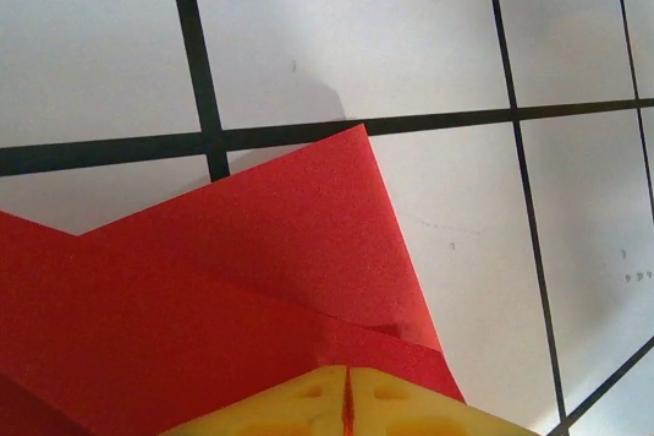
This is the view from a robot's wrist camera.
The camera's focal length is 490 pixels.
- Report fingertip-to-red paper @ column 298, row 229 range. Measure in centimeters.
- ~3.3 cm
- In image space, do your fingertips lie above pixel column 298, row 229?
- no
